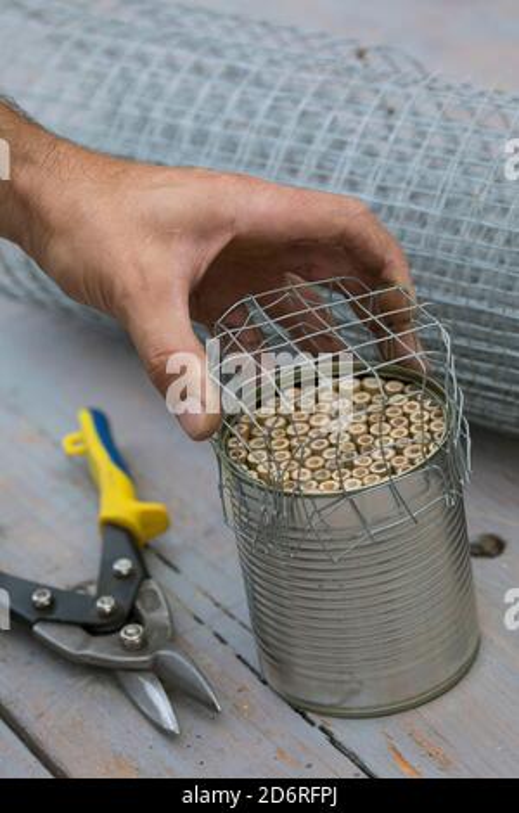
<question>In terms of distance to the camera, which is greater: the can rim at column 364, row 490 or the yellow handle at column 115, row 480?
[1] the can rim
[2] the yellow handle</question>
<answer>2</answer>
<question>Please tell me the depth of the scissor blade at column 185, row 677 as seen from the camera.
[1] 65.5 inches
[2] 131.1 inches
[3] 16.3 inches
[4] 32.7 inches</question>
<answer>4</answer>
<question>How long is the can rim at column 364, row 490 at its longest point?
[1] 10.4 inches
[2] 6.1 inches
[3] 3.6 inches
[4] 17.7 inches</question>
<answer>3</answer>
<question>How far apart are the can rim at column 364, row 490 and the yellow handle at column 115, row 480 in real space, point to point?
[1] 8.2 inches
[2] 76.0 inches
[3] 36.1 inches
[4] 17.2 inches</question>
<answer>1</answer>
